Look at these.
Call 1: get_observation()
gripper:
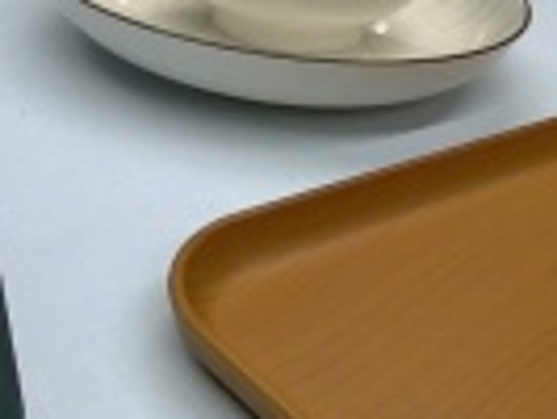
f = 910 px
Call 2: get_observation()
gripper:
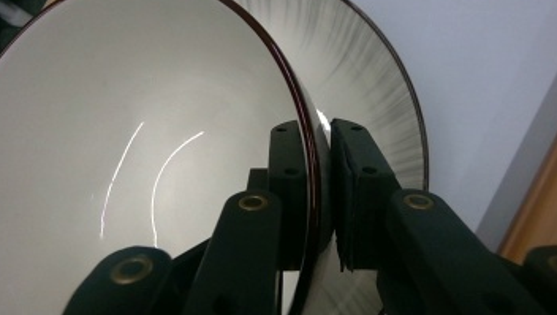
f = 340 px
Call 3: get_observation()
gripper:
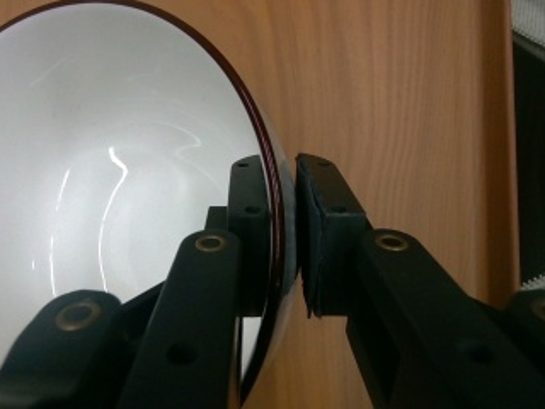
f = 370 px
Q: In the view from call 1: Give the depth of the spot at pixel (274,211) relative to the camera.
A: 228 mm
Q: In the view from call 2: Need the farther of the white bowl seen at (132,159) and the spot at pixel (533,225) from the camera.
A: the white bowl seen at (132,159)
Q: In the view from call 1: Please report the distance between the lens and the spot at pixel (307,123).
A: 306 mm
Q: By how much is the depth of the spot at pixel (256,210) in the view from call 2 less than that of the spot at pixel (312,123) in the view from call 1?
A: 233 mm
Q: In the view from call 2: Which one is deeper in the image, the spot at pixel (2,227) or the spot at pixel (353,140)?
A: the spot at pixel (2,227)
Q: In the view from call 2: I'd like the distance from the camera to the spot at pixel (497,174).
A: 132 mm
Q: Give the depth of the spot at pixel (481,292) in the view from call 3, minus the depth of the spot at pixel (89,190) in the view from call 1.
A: -102 mm
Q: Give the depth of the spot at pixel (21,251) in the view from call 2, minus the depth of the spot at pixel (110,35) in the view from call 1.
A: -159 mm
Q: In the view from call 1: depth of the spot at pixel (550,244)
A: 246 mm
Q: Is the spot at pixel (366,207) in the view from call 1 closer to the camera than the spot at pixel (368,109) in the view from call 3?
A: no
